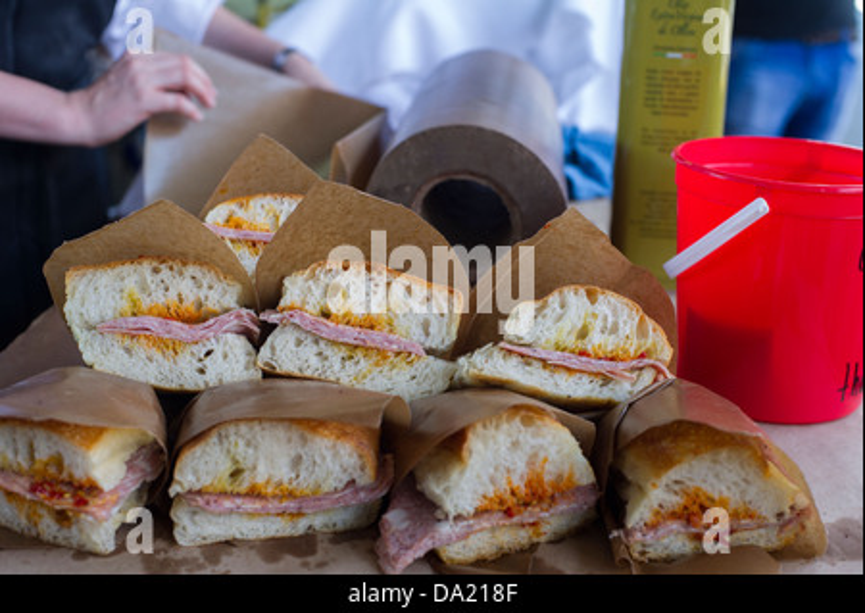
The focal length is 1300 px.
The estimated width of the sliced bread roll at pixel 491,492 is 0.109 meters.
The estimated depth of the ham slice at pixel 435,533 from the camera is 0.629 meters.
